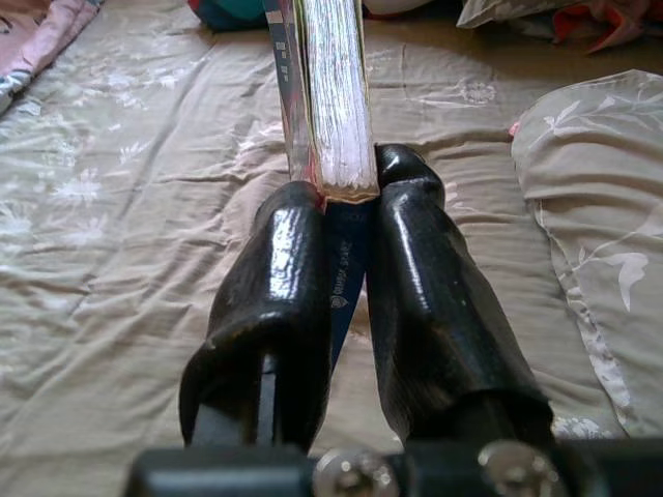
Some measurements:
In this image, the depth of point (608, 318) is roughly 37.4 cm.
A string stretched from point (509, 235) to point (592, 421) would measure 22.9 cm.
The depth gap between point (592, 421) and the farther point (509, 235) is 15.7 cm.
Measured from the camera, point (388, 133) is 66.4 cm away.
